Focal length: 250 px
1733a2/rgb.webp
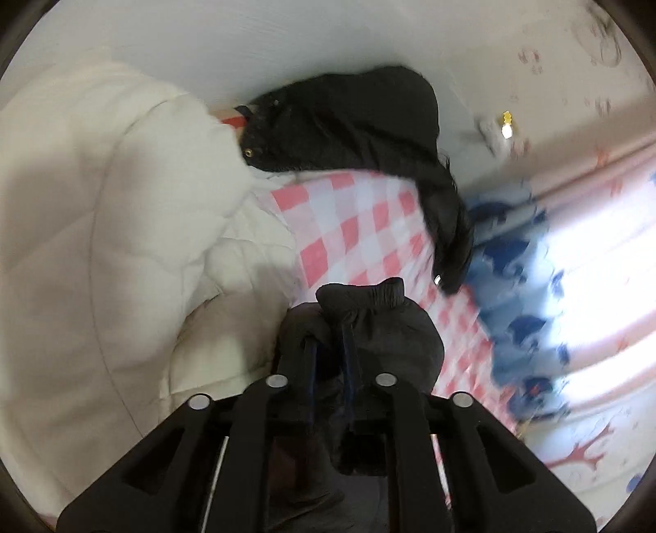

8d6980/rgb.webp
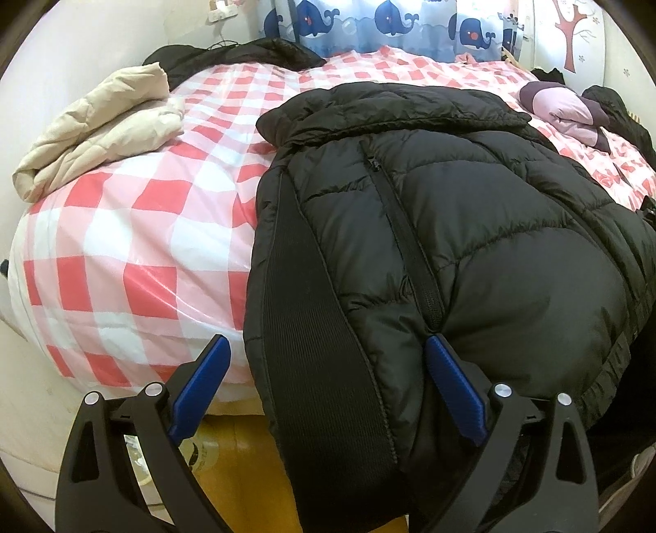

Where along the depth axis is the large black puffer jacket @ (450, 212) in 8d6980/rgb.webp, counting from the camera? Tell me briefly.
16.9 cm.

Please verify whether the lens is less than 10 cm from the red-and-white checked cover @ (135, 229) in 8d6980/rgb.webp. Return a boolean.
false

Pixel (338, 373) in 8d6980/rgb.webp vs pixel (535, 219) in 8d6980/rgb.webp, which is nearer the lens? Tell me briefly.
It's pixel (338, 373) in 8d6980/rgb.webp.

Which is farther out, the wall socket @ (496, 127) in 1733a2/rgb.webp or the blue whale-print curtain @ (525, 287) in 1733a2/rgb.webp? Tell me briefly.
The farther one is the blue whale-print curtain.

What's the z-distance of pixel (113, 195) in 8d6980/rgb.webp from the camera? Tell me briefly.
About 19.4 cm from the camera.

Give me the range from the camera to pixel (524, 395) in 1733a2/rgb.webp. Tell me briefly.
Roughly 107.6 cm from the viewpoint.

